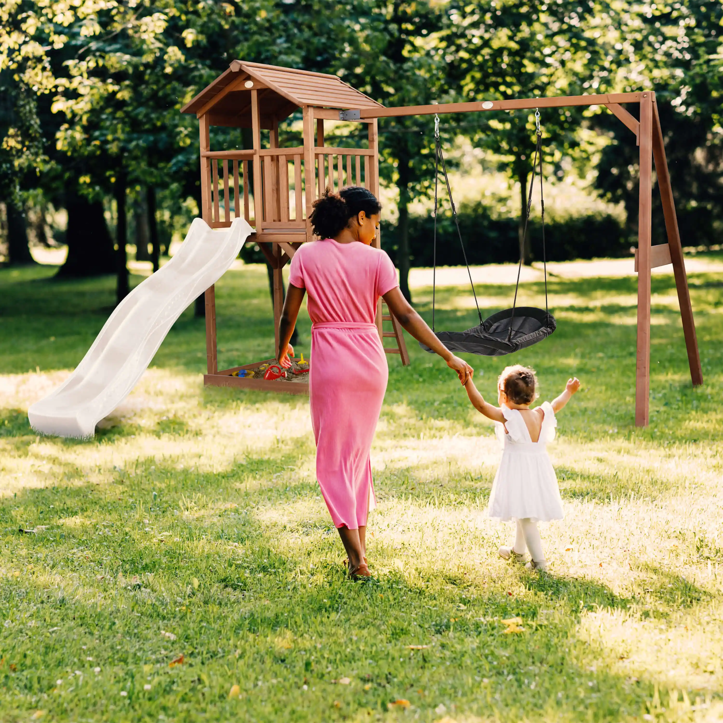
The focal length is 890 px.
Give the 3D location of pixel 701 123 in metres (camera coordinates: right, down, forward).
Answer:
(9.25, -6.48, 24.22)

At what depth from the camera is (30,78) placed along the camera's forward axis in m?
12.8

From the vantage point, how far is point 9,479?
6.80 m

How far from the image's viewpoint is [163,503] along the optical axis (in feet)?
19.9

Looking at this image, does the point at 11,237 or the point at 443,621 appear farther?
the point at 11,237

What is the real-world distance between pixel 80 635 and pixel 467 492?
289 centimetres

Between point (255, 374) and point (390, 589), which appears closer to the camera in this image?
point (390, 589)

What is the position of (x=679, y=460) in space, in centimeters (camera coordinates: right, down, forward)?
(238, 75, 667)

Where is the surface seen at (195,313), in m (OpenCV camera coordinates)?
(-3.49, -1.00, 18.69)

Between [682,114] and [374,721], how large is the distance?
22.6 metres

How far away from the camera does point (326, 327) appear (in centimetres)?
448

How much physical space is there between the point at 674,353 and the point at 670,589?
802 cm

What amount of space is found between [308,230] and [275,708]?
5.75m

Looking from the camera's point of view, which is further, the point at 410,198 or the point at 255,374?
the point at 410,198

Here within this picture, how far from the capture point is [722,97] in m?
18.5

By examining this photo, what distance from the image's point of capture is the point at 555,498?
14.9 feet

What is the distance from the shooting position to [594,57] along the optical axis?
16406 mm

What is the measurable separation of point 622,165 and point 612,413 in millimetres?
20213

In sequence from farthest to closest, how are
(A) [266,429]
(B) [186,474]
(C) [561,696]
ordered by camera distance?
(A) [266,429] → (B) [186,474] → (C) [561,696]

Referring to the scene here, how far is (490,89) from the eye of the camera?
1622 centimetres

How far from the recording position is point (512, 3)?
641 inches

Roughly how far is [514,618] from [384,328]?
11007 mm

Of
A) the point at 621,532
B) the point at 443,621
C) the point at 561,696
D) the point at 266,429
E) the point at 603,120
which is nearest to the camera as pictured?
the point at 561,696
